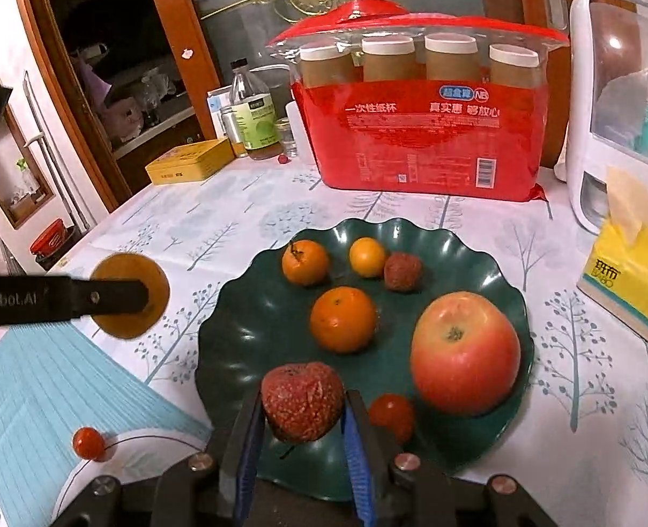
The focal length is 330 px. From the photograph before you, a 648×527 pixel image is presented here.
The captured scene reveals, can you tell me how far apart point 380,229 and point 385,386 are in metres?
0.154

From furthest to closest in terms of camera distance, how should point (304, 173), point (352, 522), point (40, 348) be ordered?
point (304, 173), point (40, 348), point (352, 522)

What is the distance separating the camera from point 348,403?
103 mm

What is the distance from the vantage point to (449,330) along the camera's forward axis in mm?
166

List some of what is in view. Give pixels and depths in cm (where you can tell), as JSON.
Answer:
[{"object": "rough red lychee", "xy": [302, 401], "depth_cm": 10.0}, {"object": "tablecloth", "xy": [42, 400], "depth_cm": 23.4}, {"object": "yellow tissue pack", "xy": [644, 288]}, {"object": "yellow tin", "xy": [191, 162], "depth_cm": 55.4}, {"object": "cherry tomato", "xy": [390, 417], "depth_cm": 15.5}, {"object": "apple", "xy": [464, 353], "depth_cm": 15.0}]

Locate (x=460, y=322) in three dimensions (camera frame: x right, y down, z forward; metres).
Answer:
(0.074, 0.029, 0.163)

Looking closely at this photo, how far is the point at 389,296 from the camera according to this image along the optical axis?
0.847 ft

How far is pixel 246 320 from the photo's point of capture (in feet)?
0.839

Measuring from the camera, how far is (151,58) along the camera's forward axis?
148.2cm

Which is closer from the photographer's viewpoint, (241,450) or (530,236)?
(241,450)

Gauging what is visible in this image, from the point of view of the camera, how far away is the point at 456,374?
14.8cm

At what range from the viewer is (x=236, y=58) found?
1.896 ft

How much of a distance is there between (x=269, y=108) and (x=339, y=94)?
262mm

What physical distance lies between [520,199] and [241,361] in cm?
35.6

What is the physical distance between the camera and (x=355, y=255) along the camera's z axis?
0.273 meters

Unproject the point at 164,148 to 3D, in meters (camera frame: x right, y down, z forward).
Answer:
(-0.754, -0.585, 1.394)

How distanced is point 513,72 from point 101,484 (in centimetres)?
39.7
